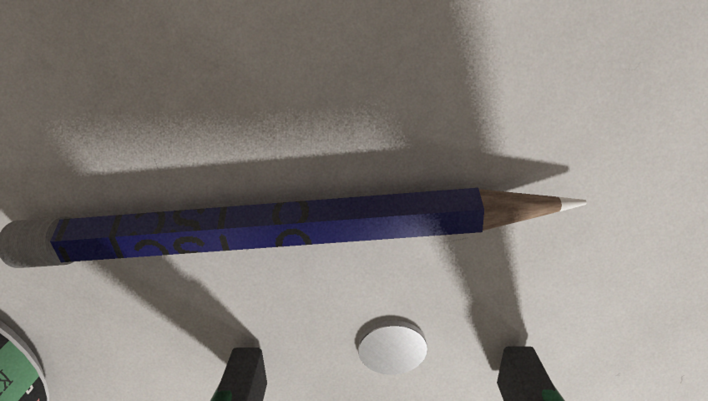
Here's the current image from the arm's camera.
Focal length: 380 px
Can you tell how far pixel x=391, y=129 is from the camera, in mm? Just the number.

77

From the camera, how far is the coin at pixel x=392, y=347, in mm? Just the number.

102

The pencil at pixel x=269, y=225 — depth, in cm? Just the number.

7.6

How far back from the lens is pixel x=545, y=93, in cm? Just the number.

7.4

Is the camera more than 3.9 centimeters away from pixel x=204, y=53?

Yes.

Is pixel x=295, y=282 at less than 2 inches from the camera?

No.

